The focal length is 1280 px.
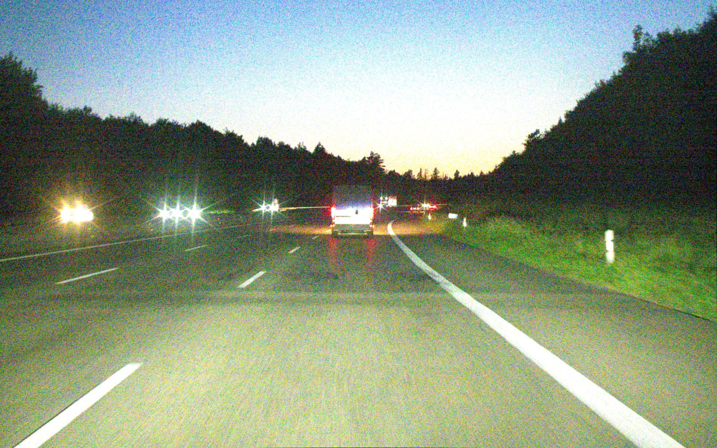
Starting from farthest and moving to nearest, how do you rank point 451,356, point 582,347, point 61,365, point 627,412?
point 582,347 → point 451,356 → point 61,365 → point 627,412

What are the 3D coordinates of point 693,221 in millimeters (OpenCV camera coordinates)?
(8574, 61, 32517)

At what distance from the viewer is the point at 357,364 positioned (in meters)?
11.9

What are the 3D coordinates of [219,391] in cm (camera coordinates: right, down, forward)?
(-107, 134, 1004)

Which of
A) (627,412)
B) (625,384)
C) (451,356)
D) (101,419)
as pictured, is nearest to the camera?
(101,419)

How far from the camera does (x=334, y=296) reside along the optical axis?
2032cm

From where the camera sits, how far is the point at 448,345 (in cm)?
1349

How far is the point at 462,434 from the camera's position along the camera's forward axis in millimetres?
8358

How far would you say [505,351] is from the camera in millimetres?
13130

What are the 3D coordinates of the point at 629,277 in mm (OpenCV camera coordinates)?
(4981, 1043, 23295)

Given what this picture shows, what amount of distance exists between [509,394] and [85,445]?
3720 mm

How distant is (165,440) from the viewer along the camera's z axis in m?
8.05

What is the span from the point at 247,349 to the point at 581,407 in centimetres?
440

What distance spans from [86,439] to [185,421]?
894 millimetres

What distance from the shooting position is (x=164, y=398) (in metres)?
9.62

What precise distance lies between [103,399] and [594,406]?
3.70 meters

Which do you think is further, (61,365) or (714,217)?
(714,217)

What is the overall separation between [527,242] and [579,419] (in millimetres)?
30850

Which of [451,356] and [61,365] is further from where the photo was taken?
[451,356]

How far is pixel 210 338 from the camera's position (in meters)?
13.8

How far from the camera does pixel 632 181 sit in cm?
5203

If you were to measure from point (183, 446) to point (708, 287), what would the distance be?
47.0ft

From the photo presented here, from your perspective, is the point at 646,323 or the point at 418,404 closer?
the point at 418,404
